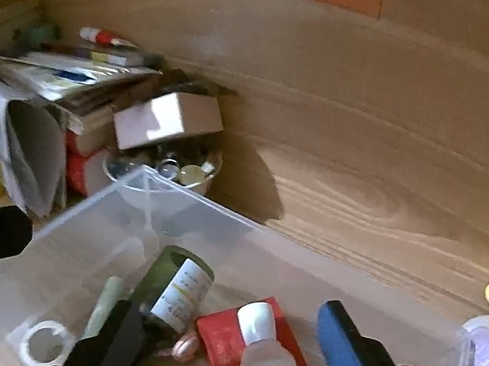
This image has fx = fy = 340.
Prompt: After releasing the white cap at [255, 316], which way in the camera image should the wrist move to get to the green bottle at [169, 296], right or left?
Response: left

Prompt: To guide a person at the camera from the white cap at [255, 316] to the green bottle at [169, 296], do I say go right or left?
Response: left

